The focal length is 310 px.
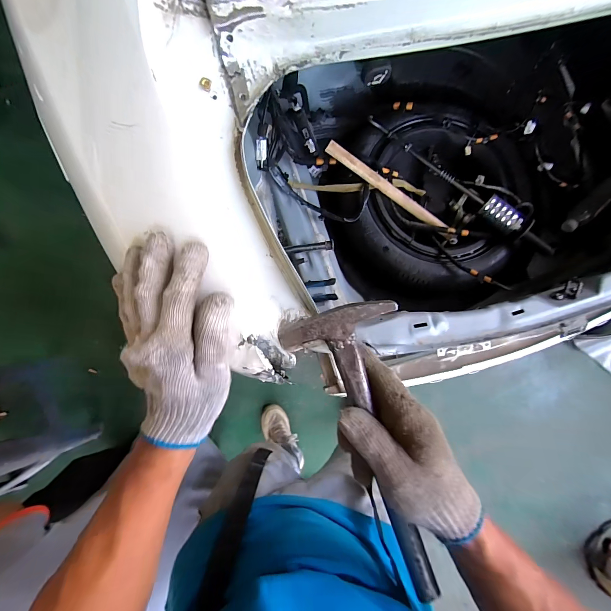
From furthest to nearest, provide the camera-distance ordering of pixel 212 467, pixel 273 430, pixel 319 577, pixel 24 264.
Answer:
pixel 24 264 > pixel 273 430 > pixel 212 467 > pixel 319 577

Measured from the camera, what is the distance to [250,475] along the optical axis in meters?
0.547

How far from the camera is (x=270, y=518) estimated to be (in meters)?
0.420

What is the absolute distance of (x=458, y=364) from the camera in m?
0.806

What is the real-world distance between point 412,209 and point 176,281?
77.1cm

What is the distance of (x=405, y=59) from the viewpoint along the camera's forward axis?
97.0 centimetres

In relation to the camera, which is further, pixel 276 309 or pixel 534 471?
pixel 534 471

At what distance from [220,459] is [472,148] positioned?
120.5 cm

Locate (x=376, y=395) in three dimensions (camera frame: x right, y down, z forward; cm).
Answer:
(6.0, 7.7, 26.1)

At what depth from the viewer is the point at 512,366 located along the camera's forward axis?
1338 mm

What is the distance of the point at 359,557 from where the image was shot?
348 mm

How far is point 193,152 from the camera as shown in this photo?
279 mm

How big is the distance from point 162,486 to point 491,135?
3.721 feet

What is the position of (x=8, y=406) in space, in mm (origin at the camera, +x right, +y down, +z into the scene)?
(-1174, 400, 1208)

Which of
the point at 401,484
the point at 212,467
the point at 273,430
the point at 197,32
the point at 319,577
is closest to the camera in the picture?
the point at 401,484

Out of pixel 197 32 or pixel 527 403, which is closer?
pixel 197 32

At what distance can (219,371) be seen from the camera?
9.96 inches

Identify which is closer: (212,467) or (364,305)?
(364,305)

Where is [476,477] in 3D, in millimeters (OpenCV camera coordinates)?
(801, 805, 1429)

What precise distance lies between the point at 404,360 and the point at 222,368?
26.07 inches

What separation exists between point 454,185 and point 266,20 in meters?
0.800

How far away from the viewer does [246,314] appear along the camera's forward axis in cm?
30.8

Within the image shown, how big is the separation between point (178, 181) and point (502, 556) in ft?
1.359
